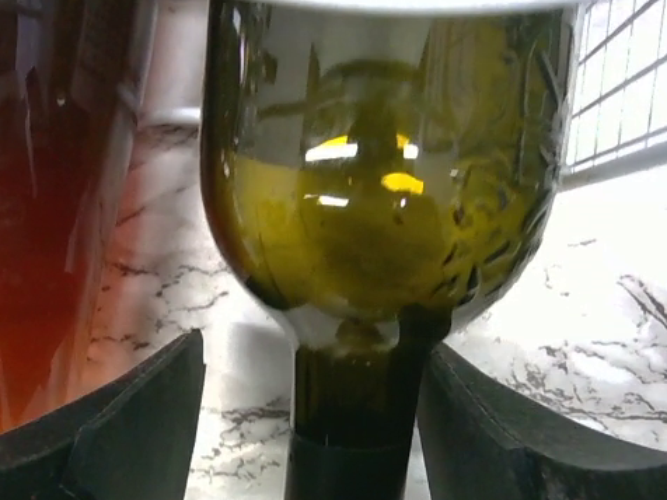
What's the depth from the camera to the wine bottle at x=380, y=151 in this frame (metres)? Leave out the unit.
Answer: 0.090
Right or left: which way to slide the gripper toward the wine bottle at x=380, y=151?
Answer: right
